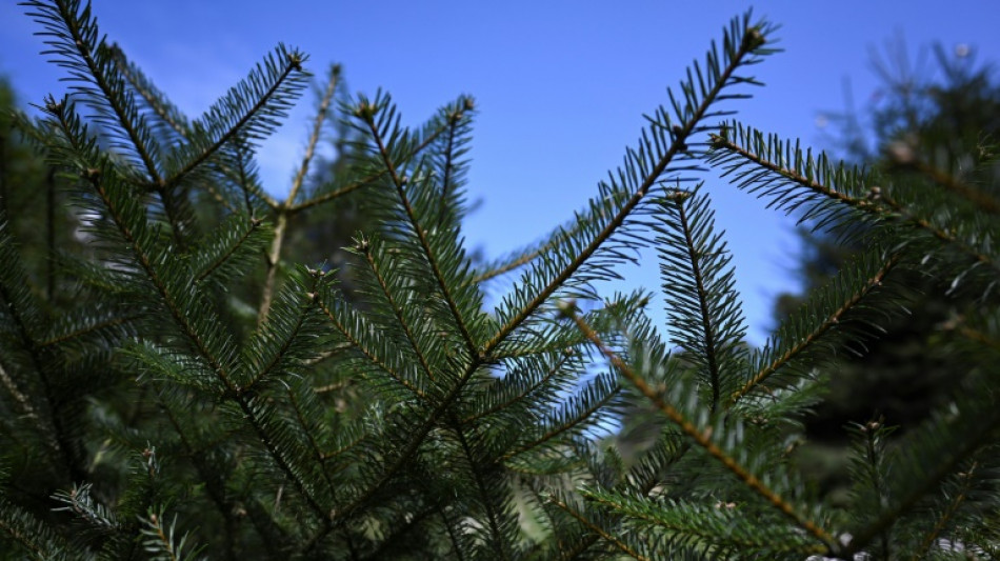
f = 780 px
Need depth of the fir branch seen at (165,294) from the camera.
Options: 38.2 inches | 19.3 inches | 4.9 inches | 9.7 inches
19.3 inches
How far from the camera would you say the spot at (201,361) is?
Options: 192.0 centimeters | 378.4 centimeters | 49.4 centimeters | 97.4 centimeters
49.4 centimeters
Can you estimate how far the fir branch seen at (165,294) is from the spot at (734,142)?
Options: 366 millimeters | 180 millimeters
366 millimeters
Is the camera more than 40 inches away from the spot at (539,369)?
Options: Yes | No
No
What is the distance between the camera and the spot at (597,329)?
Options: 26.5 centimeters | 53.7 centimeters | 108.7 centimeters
53.7 centimeters
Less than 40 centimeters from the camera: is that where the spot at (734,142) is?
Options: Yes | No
No
